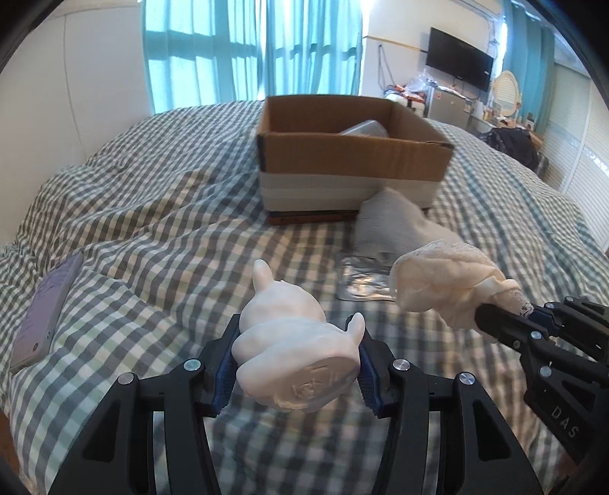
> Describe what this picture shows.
Black robot grippers reach over a bed with checked bedding, where there is a cardboard box, a phone, some cloth and a white figurine, with blue curtains and a TV in the background.
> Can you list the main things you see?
Checked bedding, cardboard box, phone, white figurine, cloths, robot grippers, curtains, TV
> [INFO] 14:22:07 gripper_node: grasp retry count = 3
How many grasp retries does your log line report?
3 retries
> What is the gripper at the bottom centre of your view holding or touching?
A glossy white figurine
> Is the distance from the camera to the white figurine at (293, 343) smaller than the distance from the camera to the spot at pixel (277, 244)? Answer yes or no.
yes
